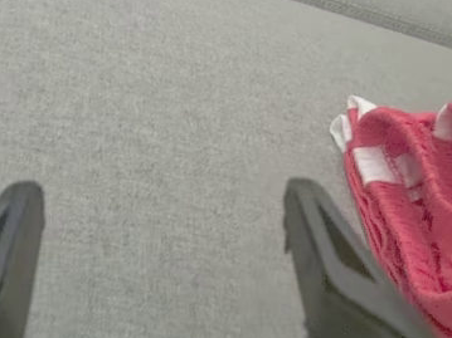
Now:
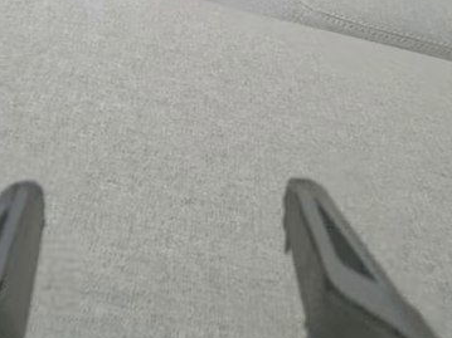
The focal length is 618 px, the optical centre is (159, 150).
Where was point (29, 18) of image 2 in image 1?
out of view
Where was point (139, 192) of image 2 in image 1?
out of view
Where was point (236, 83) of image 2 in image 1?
[72, 14]
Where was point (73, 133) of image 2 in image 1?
out of view
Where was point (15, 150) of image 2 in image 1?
out of view
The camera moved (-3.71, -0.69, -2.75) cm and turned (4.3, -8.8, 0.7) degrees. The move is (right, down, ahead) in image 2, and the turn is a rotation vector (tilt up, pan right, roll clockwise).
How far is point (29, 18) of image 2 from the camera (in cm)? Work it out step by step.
In image 1: out of view, so can't triangulate
Depth ≈ 35.0 cm
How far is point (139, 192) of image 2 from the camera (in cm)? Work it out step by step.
In image 1: out of view, so can't triangulate
Depth ≈ 24.2 cm
